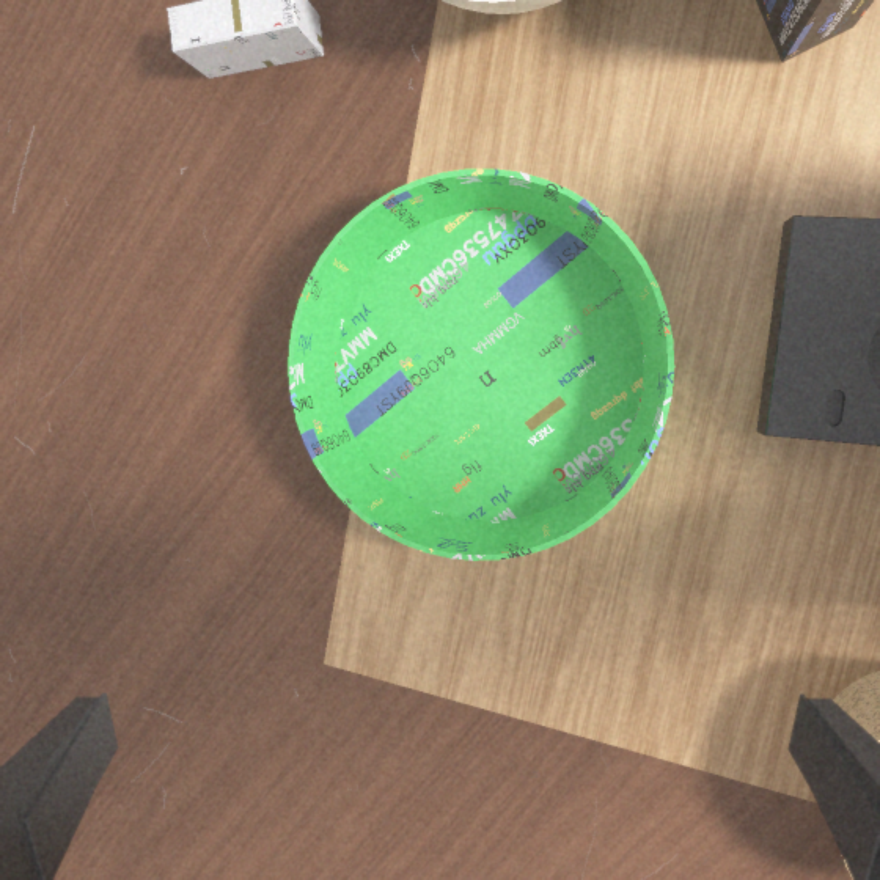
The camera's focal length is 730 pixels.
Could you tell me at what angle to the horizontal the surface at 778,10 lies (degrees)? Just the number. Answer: 90
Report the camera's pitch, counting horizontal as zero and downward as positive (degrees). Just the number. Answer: 77
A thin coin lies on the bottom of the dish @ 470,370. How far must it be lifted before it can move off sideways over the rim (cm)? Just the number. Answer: 3
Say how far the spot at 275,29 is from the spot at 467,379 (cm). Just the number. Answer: 16
